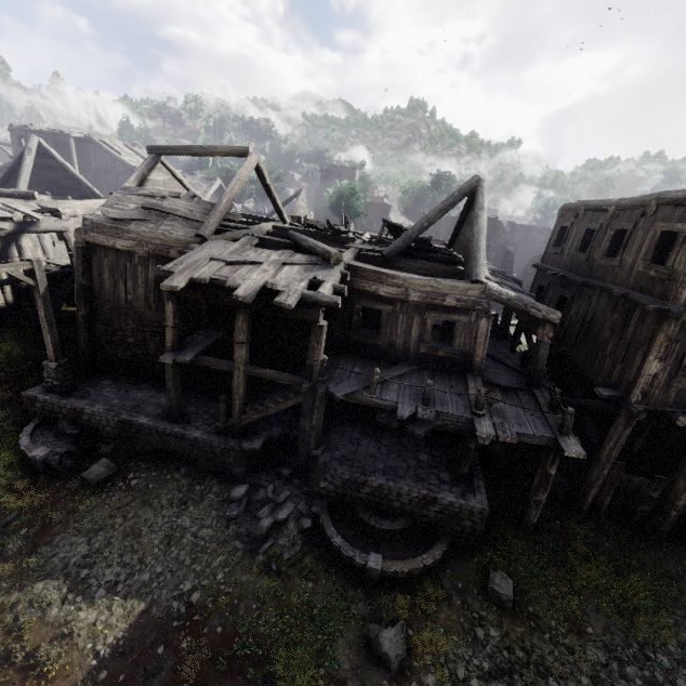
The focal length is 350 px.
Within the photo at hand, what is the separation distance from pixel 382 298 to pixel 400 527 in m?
6.90

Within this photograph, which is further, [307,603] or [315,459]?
[315,459]

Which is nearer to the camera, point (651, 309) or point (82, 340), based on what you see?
point (651, 309)

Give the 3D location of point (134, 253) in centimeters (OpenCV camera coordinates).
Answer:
(-743, -319, 1237)

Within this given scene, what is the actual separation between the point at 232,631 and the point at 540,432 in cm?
922

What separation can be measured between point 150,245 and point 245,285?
217 inches

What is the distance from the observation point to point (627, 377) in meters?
10.4

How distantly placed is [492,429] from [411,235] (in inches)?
296

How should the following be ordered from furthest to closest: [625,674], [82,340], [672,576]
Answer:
[82,340], [672,576], [625,674]

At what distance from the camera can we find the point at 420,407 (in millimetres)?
9790

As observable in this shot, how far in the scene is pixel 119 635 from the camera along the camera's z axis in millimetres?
7871

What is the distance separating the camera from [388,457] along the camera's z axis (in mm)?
11262

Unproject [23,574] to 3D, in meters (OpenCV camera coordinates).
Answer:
(-8.07, 5.83, 8.73)

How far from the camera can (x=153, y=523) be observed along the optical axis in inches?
395

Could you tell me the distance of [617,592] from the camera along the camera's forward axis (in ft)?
31.0

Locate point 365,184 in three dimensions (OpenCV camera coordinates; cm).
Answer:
(371, -2625, 5739)

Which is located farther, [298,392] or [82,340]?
[82,340]

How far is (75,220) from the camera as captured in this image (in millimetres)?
20015

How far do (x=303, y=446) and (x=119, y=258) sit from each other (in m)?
9.48

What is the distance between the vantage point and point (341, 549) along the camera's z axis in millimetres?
9328

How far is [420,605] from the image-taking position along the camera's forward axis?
8.78 meters

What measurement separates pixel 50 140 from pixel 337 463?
43.7 m

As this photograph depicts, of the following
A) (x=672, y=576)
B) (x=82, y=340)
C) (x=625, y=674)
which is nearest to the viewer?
(x=625, y=674)
